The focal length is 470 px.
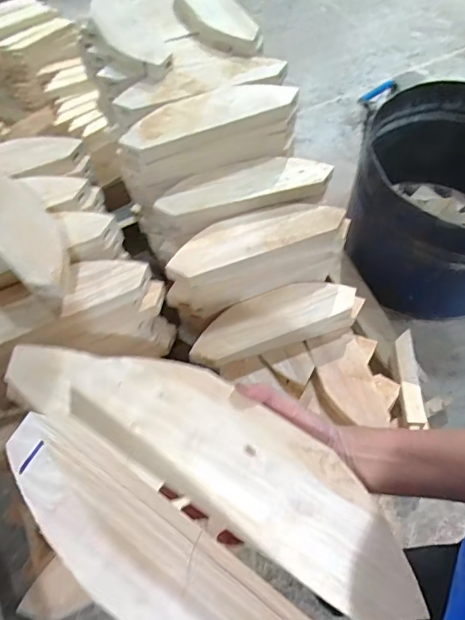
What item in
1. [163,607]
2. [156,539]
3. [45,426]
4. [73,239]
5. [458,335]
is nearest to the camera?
[163,607]

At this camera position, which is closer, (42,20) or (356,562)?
(356,562)

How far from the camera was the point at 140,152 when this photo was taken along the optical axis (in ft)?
2.539

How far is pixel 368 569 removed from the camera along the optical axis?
1.150 ft

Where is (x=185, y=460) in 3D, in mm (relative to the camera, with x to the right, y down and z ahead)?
(-38, 122, 381)

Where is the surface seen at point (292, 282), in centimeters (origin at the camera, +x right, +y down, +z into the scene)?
(11.5, -5.3, 88.9)

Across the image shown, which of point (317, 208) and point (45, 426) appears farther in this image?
point (317, 208)

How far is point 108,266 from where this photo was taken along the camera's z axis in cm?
73.7

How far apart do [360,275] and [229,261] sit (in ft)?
2.170

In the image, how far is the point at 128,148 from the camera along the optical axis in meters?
0.765

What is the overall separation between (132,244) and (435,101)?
1.016m

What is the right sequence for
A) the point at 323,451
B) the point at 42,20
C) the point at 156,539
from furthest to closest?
the point at 42,20
the point at 323,451
the point at 156,539

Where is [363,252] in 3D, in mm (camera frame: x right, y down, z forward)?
(365, -160, 1279)

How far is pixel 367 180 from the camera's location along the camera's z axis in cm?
119.0

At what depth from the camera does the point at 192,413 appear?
0.394 m

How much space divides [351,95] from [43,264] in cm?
160.6

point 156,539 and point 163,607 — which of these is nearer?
point 163,607

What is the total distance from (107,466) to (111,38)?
827mm

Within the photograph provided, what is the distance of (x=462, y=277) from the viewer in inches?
46.70

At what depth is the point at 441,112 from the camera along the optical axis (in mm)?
1375

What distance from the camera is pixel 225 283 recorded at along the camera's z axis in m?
0.835

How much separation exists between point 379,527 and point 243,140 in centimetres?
67.7

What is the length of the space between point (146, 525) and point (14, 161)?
0.712m
